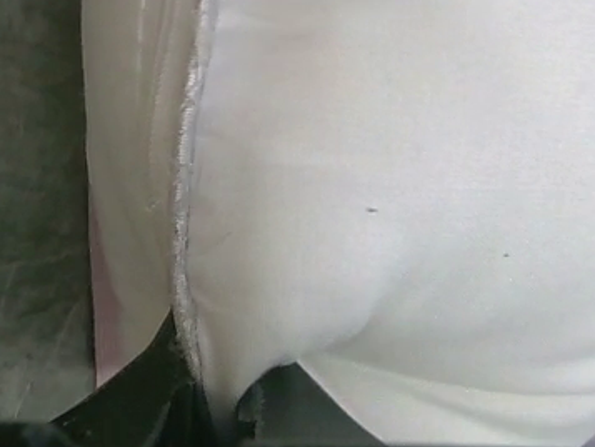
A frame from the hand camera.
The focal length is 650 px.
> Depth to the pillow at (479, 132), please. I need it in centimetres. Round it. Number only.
12
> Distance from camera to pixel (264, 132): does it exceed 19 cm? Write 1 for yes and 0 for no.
0
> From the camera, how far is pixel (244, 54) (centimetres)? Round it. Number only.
11
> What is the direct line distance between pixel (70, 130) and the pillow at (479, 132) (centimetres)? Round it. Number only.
17
